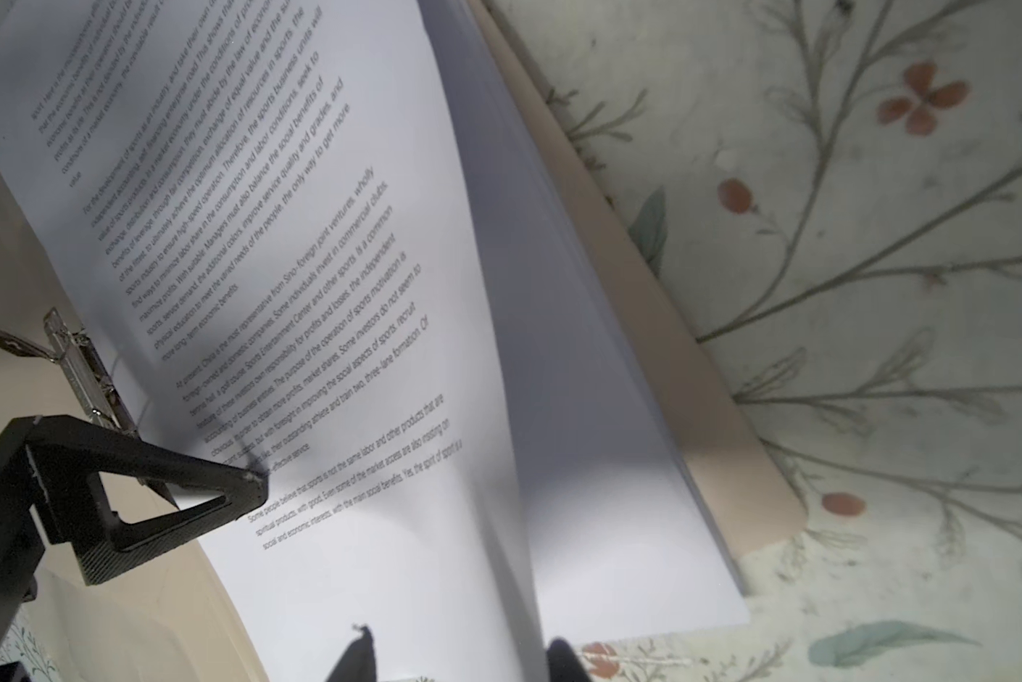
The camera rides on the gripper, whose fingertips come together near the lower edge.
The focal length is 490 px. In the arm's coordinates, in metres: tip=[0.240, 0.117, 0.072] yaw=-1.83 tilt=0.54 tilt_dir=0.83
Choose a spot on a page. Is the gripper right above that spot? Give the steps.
Page: pixel (632, 574)
Spot straight below the gripper: (551, 526)
Offset right in the image ~ 0.024 m
Offset up in the image ~ -0.009 m
Image right, in the arm's axes = (cos(yaw), sin(yaw)) = (cos(-1.83), sin(-1.83)) = (-0.256, -0.967)
Image up, in the arm's axes = (-sin(yaw), cos(yaw)) = (0.967, -0.256)
Move = offset right * image right + offset up * image up = 0.024 * (-0.256, -0.967) + (-0.009) * (0.967, -0.256) = (-0.015, -0.021) m
Target = tip + move = (0.240, 0.117) + (-0.015, -0.021) = (0.225, 0.096) m
Length of the move = sqrt((-0.015)**2 + (-0.021)**2) = 0.026 m
Lined up (within 0.02 m)? 0.026 >= 0.02, so no
